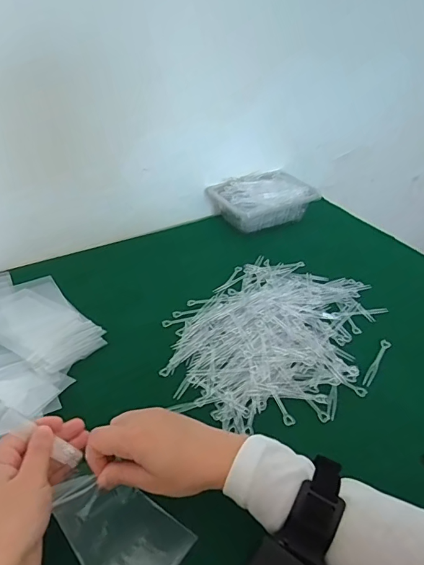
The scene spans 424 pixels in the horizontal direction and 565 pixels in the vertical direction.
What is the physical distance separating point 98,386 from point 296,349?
24.0 cm

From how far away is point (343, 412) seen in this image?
1.574 feet

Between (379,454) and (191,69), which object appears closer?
(379,454)

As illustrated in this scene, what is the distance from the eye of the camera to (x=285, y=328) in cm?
56.6

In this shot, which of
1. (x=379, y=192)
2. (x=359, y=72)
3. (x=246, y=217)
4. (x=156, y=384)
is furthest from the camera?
(x=379, y=192)

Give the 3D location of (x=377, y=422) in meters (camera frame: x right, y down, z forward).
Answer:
(0.177, 0.150, 0.472)

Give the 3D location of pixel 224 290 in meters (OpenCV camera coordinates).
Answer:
(0.018, 0.012, 0.641)

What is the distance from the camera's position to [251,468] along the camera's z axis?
0.349 m

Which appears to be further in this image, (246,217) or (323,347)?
(246,217)

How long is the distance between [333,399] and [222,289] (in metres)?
0.232

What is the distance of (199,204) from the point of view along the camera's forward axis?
82.1 centimetres

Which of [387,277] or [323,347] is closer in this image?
[323,347]

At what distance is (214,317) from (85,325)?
169 mm

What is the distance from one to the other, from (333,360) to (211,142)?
0.470 m

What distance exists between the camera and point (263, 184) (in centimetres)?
79.0

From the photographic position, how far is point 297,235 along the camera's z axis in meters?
0.811

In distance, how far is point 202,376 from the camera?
0.518 m

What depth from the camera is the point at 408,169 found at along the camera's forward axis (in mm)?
1071

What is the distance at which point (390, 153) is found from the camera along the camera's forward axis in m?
1.049

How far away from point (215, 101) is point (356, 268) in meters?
0.390

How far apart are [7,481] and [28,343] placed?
9.48 inches

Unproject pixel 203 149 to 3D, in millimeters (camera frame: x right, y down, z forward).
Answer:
(-15, -243, 807)

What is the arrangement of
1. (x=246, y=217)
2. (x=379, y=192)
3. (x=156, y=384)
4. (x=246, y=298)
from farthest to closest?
1. (x=379, y=192)
2. (x=246, y=217)
3. (x=246, y=298)
4. (x=156, y=384)
